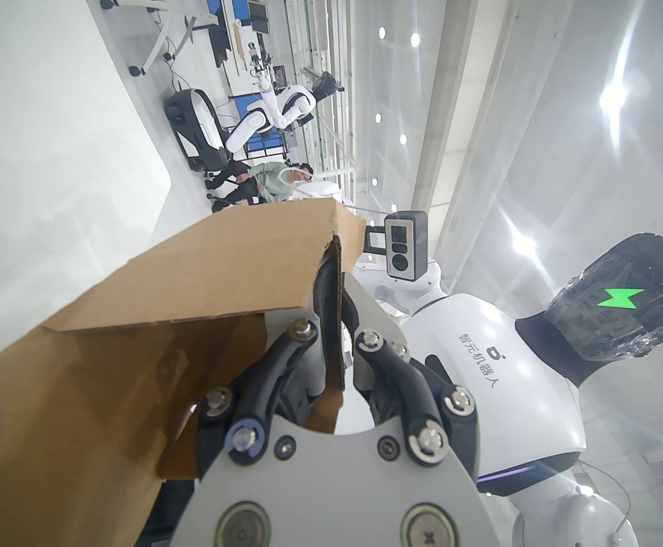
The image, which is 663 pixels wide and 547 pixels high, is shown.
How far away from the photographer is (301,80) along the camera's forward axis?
217.55 inches

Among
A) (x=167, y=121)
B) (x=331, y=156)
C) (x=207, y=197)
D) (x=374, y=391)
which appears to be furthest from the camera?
(x=331, y=156)

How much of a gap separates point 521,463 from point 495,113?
202.03 inches

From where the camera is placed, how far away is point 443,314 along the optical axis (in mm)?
411

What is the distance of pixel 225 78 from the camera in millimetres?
3805

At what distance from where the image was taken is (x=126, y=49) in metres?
1.547

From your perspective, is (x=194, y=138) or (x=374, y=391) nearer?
(x=374, y=391)

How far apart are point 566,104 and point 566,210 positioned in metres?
1.448

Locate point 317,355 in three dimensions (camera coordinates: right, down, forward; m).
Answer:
(-0.008, 0.031, 0.094)

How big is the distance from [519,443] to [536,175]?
4749 millimetres

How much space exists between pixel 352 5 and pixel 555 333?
6369 millimetres

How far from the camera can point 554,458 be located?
0.287 m

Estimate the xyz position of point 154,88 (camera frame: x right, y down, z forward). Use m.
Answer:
(-1.486, -1.488, 1.864)

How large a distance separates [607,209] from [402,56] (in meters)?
4.188

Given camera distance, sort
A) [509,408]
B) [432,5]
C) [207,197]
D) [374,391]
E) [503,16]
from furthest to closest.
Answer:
[432,5]
[503,16]
[207,197]
[509,408]
[374,391]

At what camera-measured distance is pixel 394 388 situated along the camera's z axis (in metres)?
0.072

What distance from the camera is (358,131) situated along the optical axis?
19.899 feet

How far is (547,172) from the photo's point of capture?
11.568 ft

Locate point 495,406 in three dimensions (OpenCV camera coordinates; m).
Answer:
(0.198, 0.169, 0.303)

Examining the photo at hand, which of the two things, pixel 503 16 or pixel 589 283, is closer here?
pixel 589 283

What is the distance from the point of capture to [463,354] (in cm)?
34.5

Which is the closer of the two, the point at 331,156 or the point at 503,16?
the point at 503,16

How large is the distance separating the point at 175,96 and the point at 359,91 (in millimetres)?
4738
